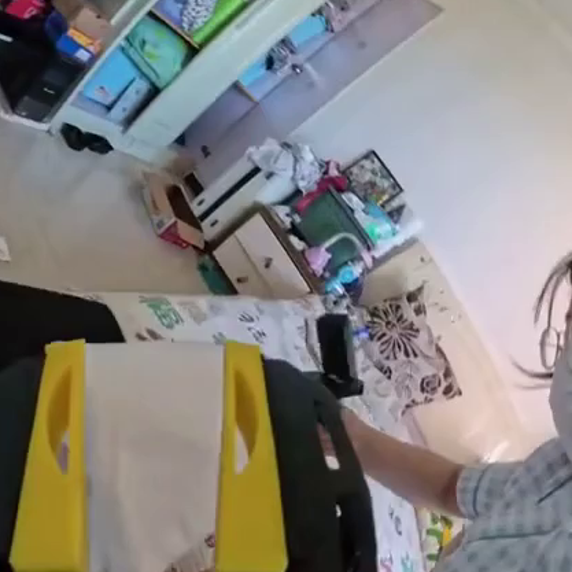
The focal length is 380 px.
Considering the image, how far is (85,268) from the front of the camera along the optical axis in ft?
4.828

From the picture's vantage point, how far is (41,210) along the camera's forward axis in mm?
1423

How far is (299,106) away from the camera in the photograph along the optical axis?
2.665 metres

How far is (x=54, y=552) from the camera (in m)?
0.047

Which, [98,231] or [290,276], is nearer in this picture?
[98,231]

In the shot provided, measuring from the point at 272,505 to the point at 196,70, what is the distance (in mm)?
2499

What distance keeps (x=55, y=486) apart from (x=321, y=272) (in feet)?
7.572

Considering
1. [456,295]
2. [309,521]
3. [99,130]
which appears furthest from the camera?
[456,295]

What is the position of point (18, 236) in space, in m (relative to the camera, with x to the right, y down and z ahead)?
(-1.011, -0.222, 1.233)

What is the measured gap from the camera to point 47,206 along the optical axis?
1473mm

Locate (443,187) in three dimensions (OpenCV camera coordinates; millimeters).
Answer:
(1070, -650, 2506)

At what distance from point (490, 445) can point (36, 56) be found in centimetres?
357.2

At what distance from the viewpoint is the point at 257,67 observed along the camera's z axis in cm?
251.9

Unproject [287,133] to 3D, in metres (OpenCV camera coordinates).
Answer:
(0.054, -1.072, 2.683)

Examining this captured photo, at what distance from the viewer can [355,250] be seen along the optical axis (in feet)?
7.678

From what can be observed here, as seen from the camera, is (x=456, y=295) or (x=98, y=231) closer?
(x=98, y=231)

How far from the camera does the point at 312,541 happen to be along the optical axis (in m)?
0.064

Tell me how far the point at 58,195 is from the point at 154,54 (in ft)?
3.323

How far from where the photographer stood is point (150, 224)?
2125 mm

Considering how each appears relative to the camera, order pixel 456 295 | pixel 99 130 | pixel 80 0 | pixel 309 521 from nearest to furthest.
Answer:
pixel 309 521 < pixel 80 0 < pixel 99 130 < pixel 456 295

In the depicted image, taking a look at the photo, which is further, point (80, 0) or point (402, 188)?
point (402, 188)

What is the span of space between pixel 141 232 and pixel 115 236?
240 mm

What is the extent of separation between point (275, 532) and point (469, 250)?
2.741 meters
